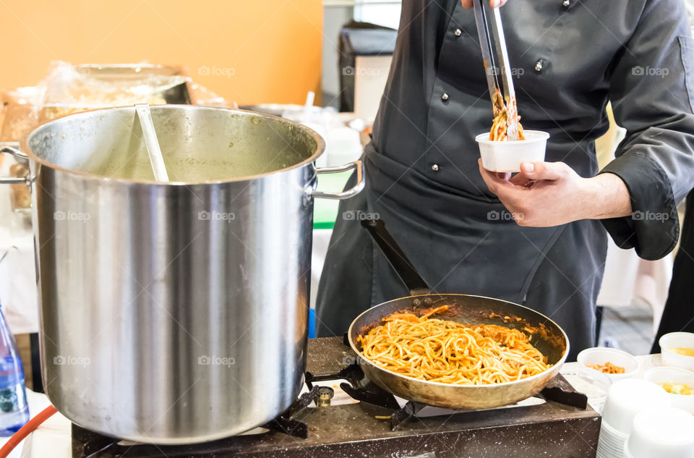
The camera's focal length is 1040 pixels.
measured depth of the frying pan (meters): 1.59
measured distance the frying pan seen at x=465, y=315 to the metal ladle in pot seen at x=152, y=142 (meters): 0.55
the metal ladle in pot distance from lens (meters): 1.38
